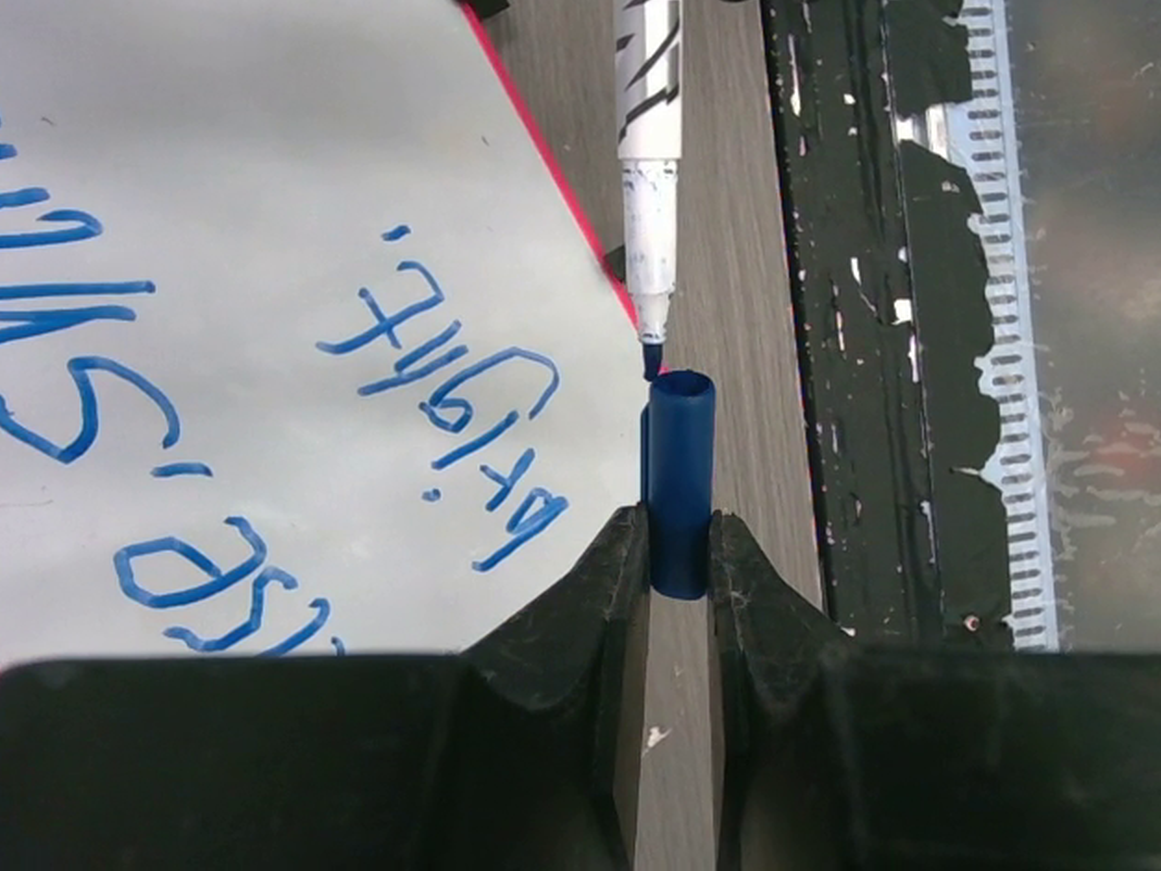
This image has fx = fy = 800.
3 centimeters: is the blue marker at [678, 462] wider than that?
Nope
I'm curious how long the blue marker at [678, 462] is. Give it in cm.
4 centimeters
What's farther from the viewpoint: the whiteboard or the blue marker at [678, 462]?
The whiteboard
